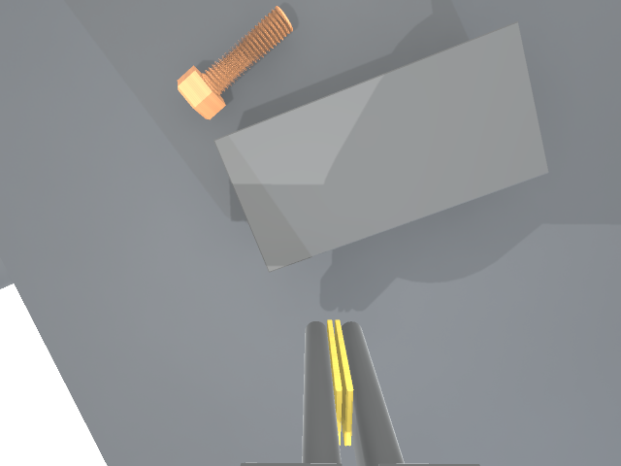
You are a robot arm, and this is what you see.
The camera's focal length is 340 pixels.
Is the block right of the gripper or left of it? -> right
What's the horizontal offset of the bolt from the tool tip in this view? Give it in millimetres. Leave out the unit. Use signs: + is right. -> -44
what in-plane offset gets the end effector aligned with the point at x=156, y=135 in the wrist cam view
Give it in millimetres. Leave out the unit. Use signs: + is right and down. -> (-72, -79)
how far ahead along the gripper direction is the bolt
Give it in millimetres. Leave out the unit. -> 13
